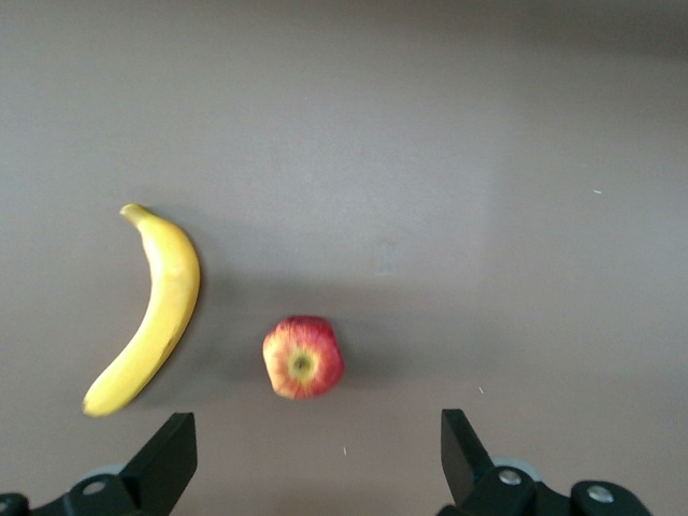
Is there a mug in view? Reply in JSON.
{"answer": "no"}
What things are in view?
A banana, an apple and two black gripper fingers on a grey surface.
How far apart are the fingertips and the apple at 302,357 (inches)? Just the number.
7.3
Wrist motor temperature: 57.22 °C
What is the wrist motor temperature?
57.22 °C
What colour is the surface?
The surface is grey.
